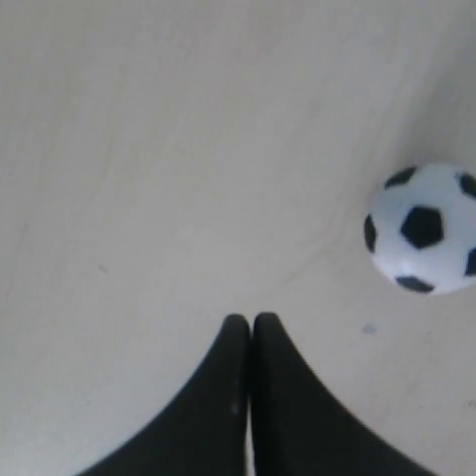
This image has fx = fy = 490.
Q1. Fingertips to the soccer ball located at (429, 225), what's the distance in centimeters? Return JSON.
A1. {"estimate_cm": 5.3}

